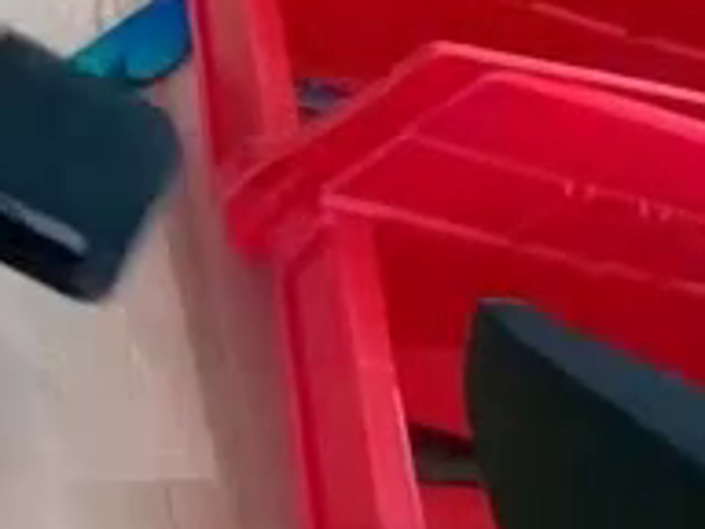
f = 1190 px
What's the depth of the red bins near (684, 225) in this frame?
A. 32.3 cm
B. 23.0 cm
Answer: A
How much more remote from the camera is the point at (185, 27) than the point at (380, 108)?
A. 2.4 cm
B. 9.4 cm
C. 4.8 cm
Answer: B
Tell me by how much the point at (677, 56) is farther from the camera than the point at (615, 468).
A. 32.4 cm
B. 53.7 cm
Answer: A
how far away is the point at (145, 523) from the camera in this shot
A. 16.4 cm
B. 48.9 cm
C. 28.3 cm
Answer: C
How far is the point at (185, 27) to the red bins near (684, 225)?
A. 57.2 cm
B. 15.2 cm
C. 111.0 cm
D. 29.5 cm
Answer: B
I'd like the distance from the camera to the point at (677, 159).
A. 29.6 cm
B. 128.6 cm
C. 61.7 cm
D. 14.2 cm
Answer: A
